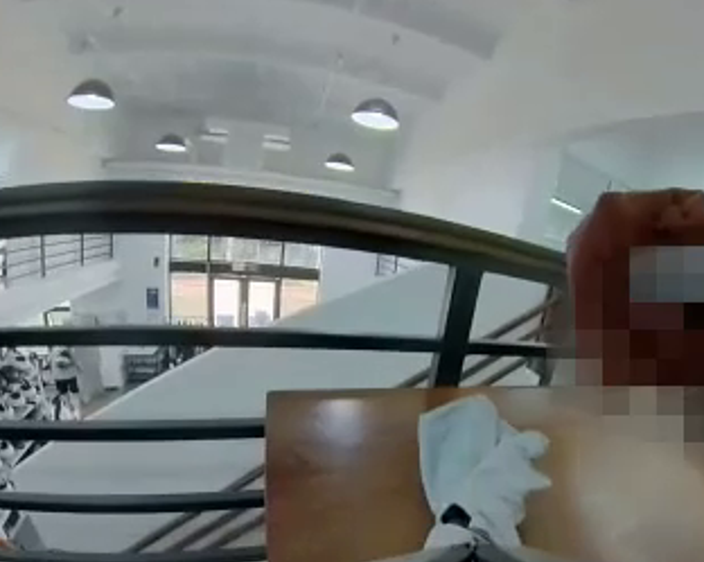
Give me the difference in range between the spot at (583, 181) and the spot at (655, 357), the first being farther. Use m. -> 3.23
Given 6m, is the spot at (574, 134) nearer the camera than that? -> yes
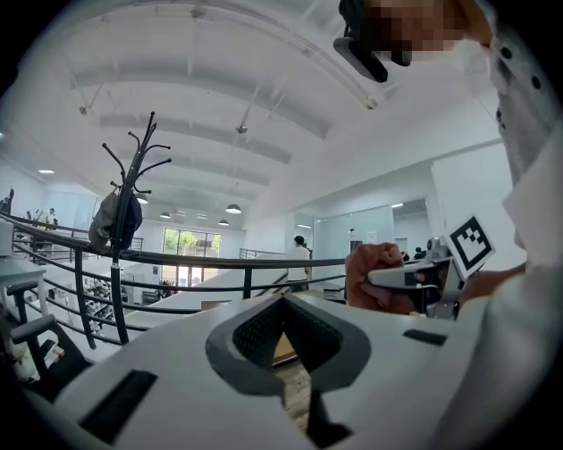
Give me the difference in range between the spot at (240, 180) and the spot at (389, 292), the first being farther. Use m. -> 4.80
Given 5.6m, is the spot at (206, 144) nearer the camera than that? -> yes
